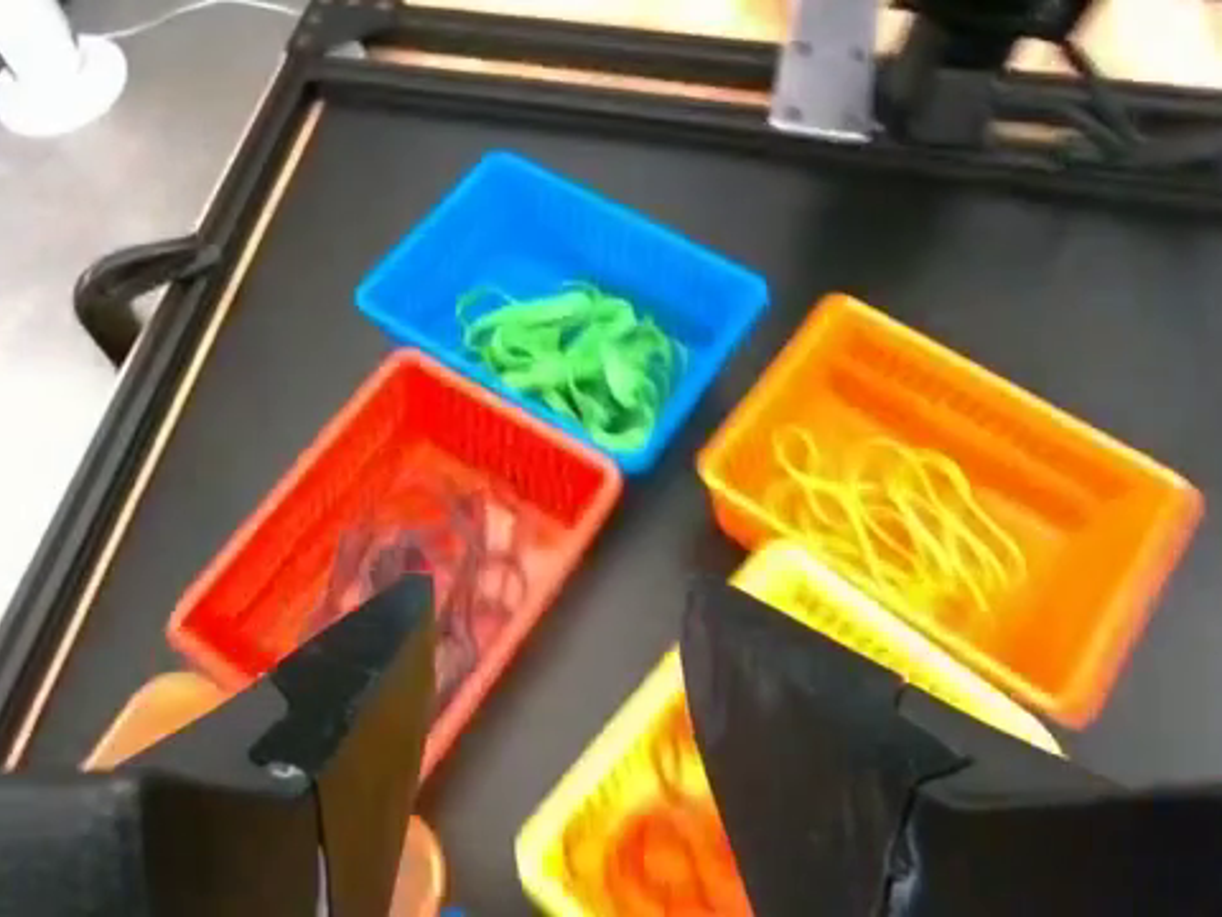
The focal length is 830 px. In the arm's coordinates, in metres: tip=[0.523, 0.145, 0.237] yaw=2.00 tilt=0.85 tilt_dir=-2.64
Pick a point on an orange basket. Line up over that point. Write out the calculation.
Orange basket: pixel (1014, 419)
Spot straight below the gripper: (569, 796)
Offset right in the picture ≈ 0.191 m
Offset up in the picture ≈ 0.144 m
Picture right, in the arm's axes = (cos(yaw), sin(yaw)) = (cos(2.00), sin(2.00)) = (-0.416, 0.909)
Picture up, in the arm's axes = (-sin(yaw), cos(yaw)) = (-0.909, -0.416)
Move = offset right · picture right + offset up · picture up = 0.191 · (-0.416, 0.909) + 0.144 · (-0.909, -0.416) = (-0.210, 0.114) m
New position = tip + move = (0.523, 0.145) + (-0.210, 0.114) = (0.313, 0.259) m
Length of the move = √((-0.210)² + 0.114²) = 0.239 m
Already lined up (within 0.02 m)? 0.239 ≥ 0.02, so no
